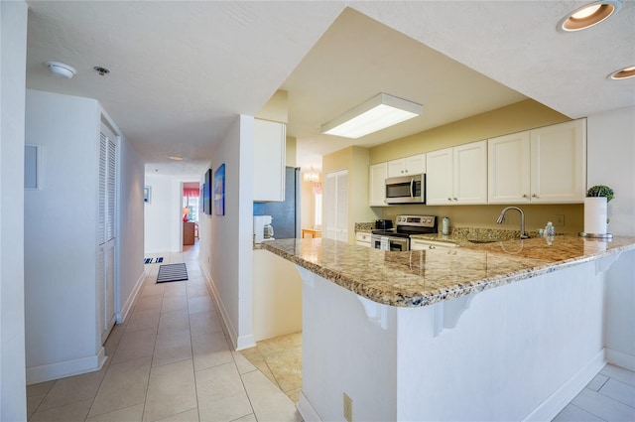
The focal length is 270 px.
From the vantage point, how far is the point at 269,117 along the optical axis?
2596 mm

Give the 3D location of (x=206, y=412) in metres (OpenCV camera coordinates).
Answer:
(-0.69, 1.25, 1.68)

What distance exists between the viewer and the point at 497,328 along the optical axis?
127 centimetres

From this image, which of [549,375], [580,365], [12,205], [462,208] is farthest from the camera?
[462,208]

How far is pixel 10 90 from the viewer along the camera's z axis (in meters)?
1.00

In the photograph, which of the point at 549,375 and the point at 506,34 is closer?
the point at 506,34

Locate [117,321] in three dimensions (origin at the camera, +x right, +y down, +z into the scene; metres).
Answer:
(-2.20, 1.21, 2.96)

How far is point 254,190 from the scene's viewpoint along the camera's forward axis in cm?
258

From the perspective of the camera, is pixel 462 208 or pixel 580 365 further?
pixel 462 208

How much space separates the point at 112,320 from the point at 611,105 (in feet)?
16.0

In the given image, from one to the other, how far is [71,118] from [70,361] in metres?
1.83

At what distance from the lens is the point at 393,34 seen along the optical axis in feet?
5.71

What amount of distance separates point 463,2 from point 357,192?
3.77 meters

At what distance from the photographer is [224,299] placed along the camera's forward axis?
3123 mm

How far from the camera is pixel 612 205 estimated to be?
221cm

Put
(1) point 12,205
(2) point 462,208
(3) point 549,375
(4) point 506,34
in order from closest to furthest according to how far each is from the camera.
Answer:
(1) point 12,205, (4) point 506,34, (3) point 549,375, (2) point 462,208

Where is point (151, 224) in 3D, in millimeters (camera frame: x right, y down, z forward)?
(-4770, 399, 7730)

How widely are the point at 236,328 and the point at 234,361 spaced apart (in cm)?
33

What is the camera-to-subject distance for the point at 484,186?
3156mm

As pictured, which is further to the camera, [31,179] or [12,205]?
[31,179]

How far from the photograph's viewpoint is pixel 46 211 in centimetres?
195

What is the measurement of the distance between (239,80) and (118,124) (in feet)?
5.75

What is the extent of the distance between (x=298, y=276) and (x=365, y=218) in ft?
7.74
